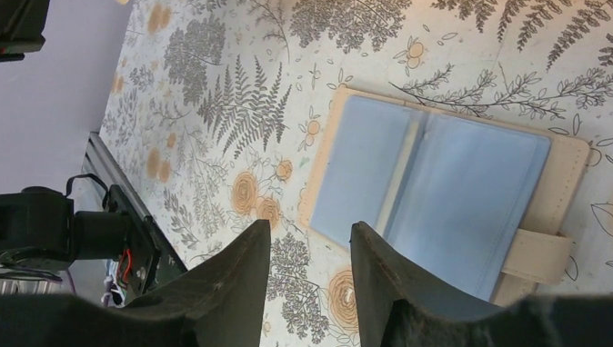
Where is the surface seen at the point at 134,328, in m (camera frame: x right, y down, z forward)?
(-0.019, 0.017, 0.043)

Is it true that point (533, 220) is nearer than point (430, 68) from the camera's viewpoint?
Yes

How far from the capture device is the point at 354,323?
0.249m

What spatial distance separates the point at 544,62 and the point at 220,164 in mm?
289

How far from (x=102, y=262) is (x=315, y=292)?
0.456 metres

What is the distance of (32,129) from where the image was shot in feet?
2.214

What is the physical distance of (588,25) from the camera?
0.176m

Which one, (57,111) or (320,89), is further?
(57,111)

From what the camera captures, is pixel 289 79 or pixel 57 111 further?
pixel 57 111

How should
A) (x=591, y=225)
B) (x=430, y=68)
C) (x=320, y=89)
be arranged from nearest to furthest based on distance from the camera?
(x=591, y=225)
(x=430, y=68)
(x=320, y=89)

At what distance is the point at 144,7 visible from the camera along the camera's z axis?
609mm

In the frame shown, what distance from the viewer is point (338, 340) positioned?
0.844 ft

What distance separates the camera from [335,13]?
299 millimetres

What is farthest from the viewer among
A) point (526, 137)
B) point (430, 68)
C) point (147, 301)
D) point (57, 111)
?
point (57, 111)

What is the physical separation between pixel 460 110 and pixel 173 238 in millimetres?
349

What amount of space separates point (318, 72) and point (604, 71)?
184 millimetres

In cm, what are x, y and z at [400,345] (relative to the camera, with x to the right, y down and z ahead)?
(1.5, 2.8, 6.4)

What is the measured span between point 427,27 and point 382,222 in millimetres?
121

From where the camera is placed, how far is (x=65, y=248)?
452 millimetres

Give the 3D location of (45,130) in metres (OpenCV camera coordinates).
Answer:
(-0.455, -0.075, 0.687)

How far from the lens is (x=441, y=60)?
22.9cm

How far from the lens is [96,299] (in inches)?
23.48

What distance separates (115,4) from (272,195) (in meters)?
0.535
